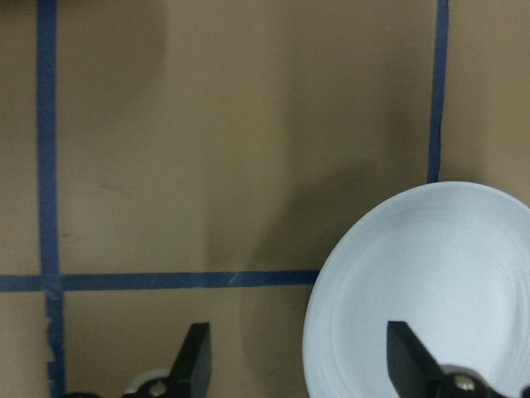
Along the gripper's pointing direction, the plate at (431, 282) lies ahead of the fingertips by eleven centimetres.
The left-right offset of the plate at (431, 282) with respect to the end effector is ten centimetres right.
